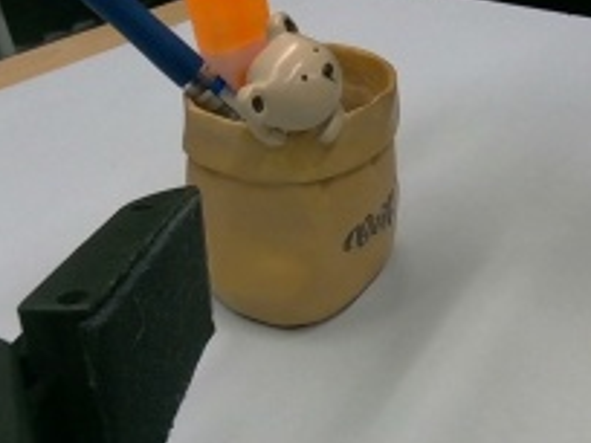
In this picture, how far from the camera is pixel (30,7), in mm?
Looks like 2316 millimeters.
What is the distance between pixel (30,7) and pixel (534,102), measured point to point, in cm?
Best guess: 229.8 centimeters.
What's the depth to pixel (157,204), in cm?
That's 10.2 centimeters.
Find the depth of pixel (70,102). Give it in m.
Close to 0.406 meters.
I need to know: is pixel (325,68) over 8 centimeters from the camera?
Yes.
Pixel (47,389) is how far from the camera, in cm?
Depth: 7.6 centimeters.
